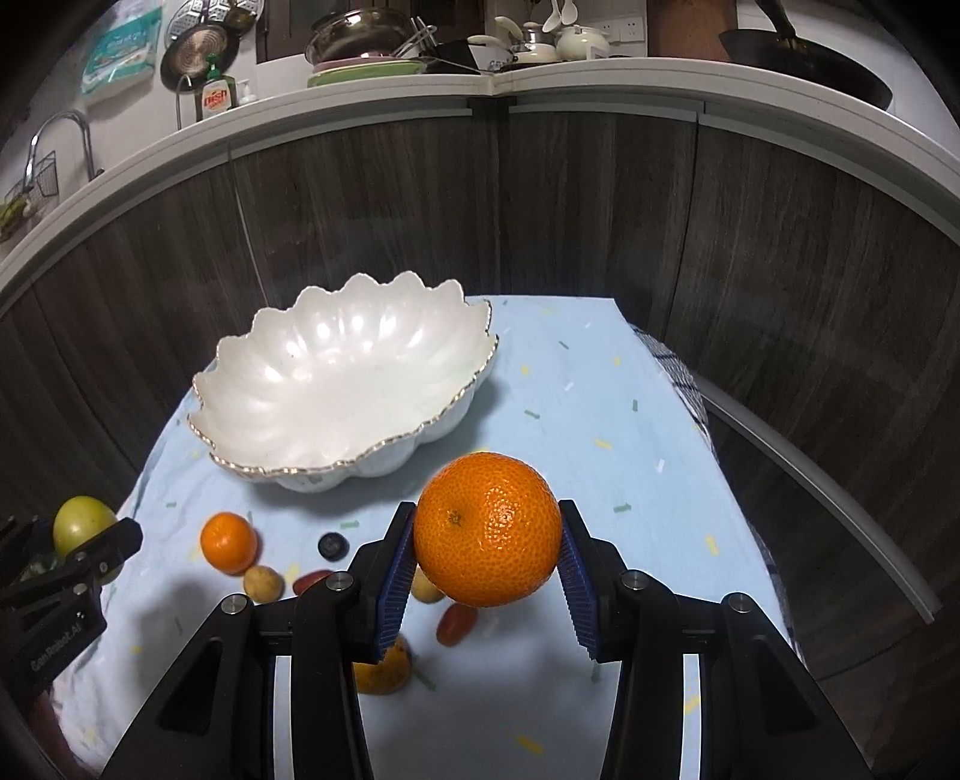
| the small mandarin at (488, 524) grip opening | 41 millimeters |
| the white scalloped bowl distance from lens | 349 millimeters |
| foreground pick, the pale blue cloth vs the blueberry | The blueberry |
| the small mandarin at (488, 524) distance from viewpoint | 92 millimeters |
